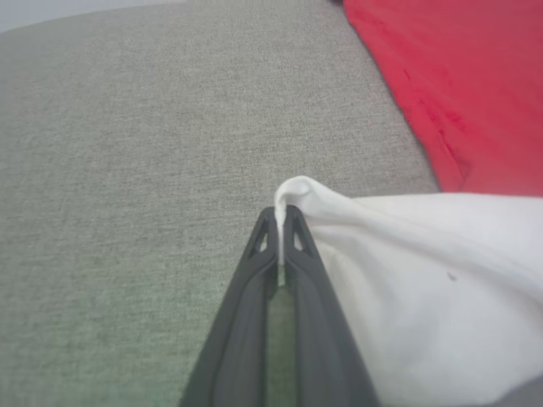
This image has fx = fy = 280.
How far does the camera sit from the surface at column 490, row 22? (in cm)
20.4 centimeters.
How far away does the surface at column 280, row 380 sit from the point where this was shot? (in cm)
9.2 centimeters.
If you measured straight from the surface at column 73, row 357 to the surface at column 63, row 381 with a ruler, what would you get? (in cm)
0.8 centimeters.
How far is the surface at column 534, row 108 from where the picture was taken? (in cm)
14.1 centimeters.
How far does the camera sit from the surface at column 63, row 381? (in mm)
98 millimeters.
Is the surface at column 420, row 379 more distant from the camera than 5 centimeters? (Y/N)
Y.
